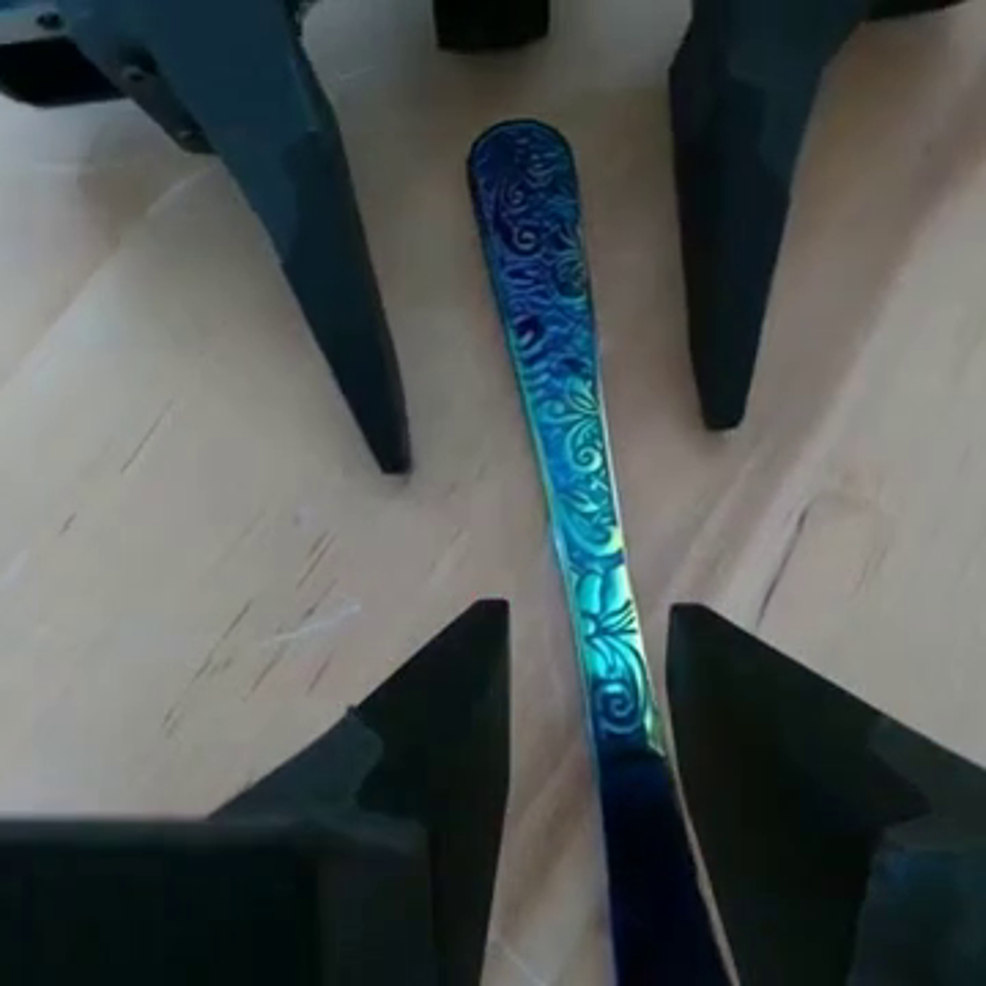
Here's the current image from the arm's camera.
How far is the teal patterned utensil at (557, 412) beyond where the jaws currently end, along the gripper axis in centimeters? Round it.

The forward distance from the fingertips along the approach axis to the teal patterned utensil at (557, 412) is 5 cm.

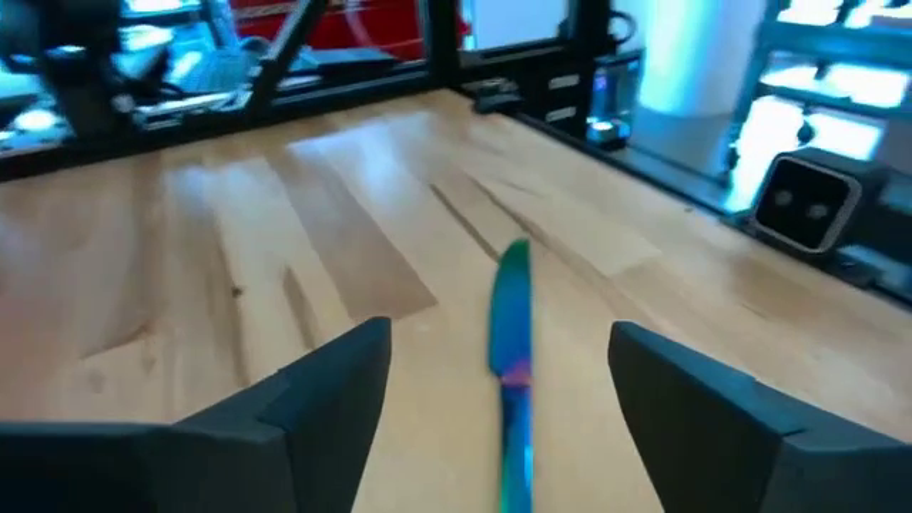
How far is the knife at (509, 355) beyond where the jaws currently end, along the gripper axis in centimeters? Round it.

The forward distance from the fingertips along the approach axis to the knife at (509, 355) is 10 cm.

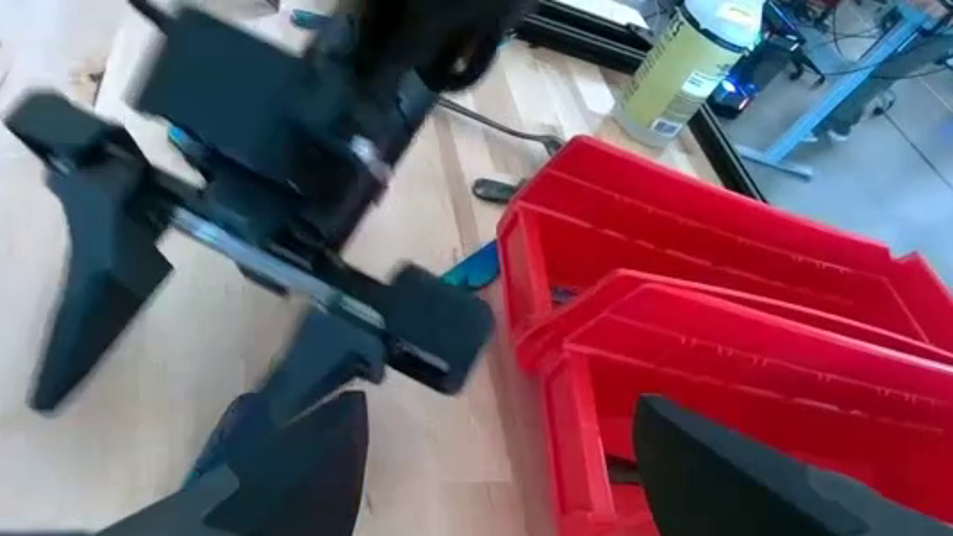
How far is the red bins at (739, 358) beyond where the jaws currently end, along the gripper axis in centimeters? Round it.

The forward distance from the fingertips along the approach axis to the red bins at (739, 358) is 18 cm.

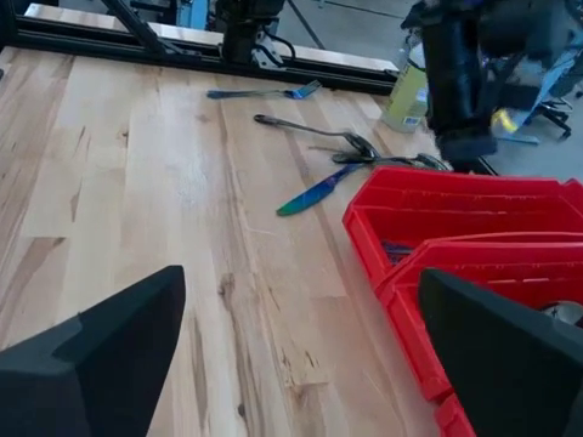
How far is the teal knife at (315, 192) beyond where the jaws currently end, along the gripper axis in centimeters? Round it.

The forward distance from the fingertips along the approach axis to the teal knife at (315, 192) is 38 cm.

